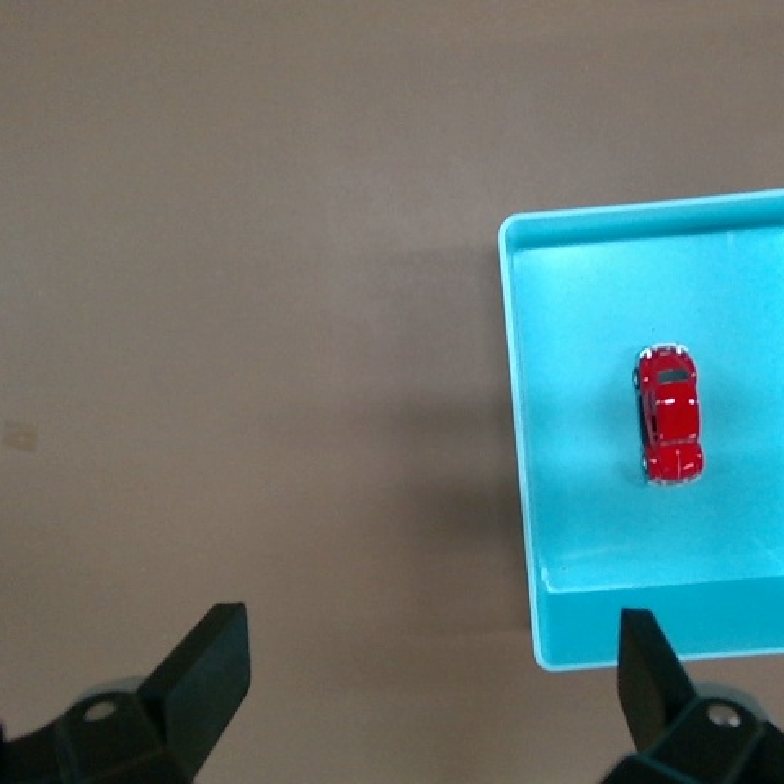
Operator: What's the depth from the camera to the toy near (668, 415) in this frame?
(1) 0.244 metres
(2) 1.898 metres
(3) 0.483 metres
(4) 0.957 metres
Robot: 3
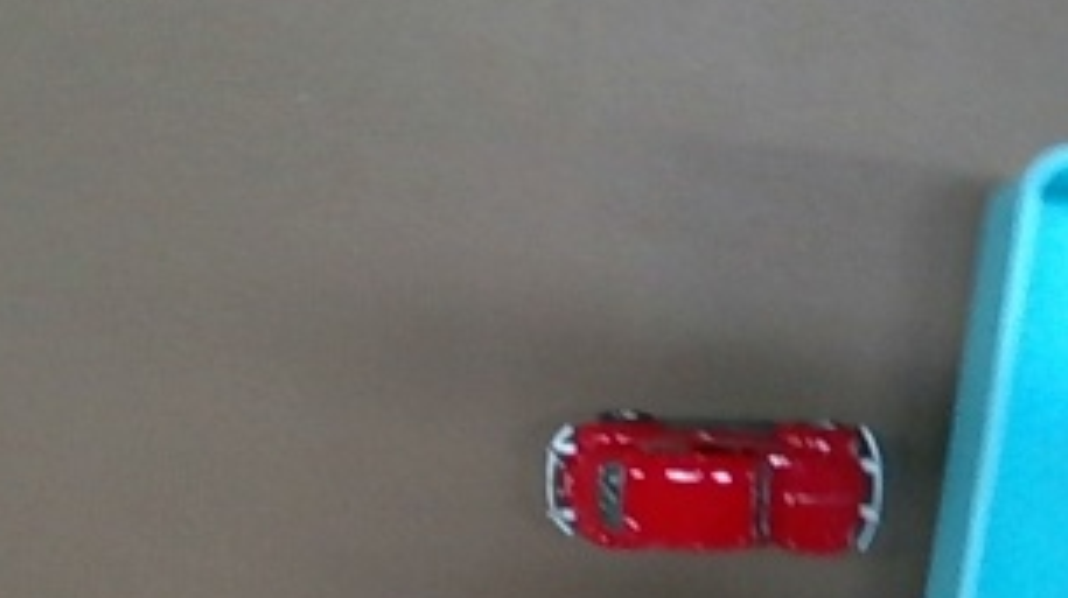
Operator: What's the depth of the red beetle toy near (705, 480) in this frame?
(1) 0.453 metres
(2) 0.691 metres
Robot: 1
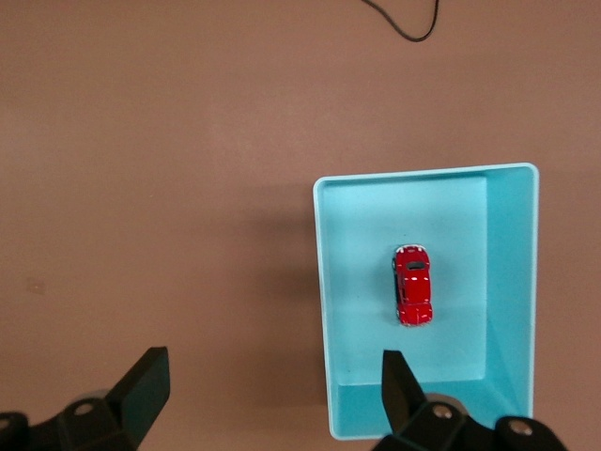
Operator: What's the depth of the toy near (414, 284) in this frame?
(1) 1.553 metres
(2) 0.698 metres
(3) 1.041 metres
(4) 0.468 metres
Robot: 4
